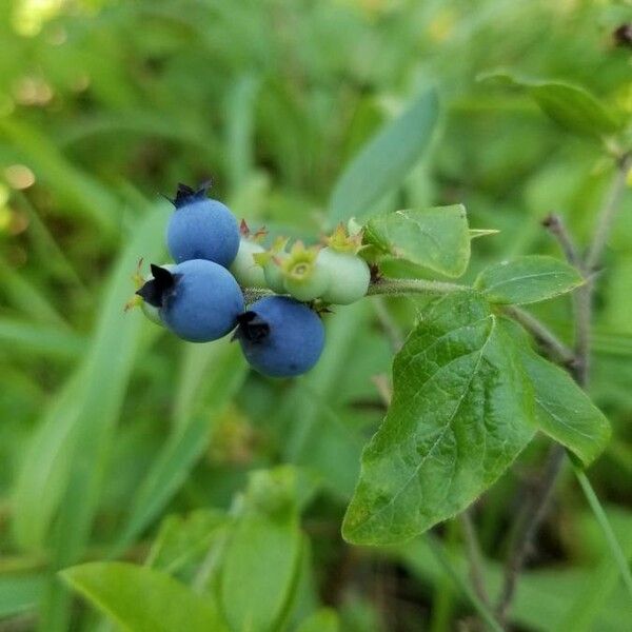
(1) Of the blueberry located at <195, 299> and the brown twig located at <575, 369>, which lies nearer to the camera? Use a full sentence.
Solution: Between the blueberry located at <195, 299> and the brown twig located at <575, 369>, the one that comes first in depth is the blueberry.
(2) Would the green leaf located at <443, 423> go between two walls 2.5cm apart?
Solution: yes
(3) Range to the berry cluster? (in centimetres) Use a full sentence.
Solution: The distance from the camera to the berry cluster comes out to 12.2cm.
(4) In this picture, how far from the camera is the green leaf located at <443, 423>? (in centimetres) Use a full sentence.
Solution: From the viewpoint of this photo, the green leaf located at <443, 423> is 12.3cm away.
